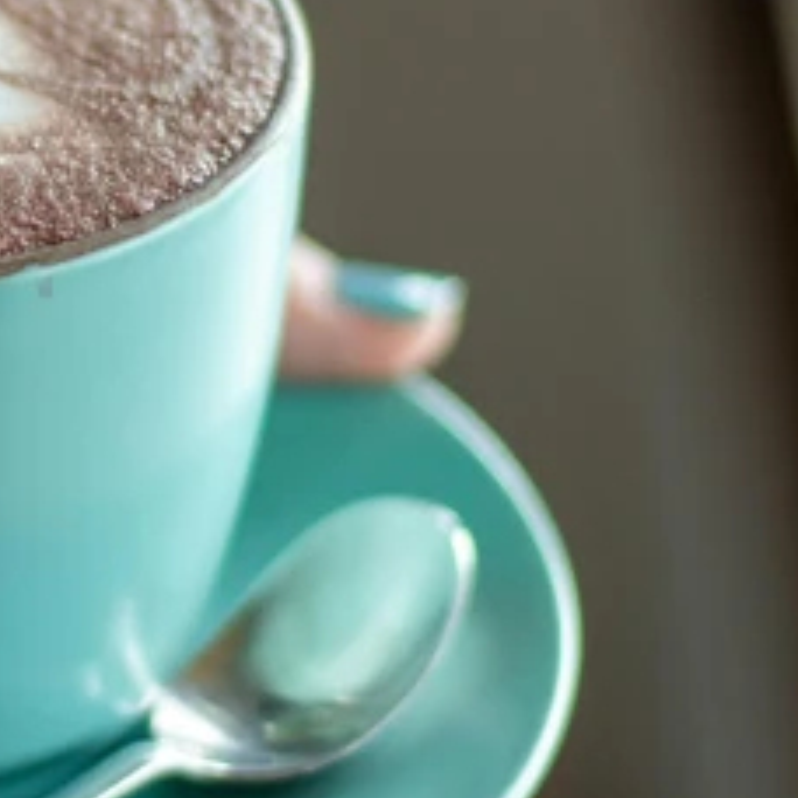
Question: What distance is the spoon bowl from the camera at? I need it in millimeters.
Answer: 451

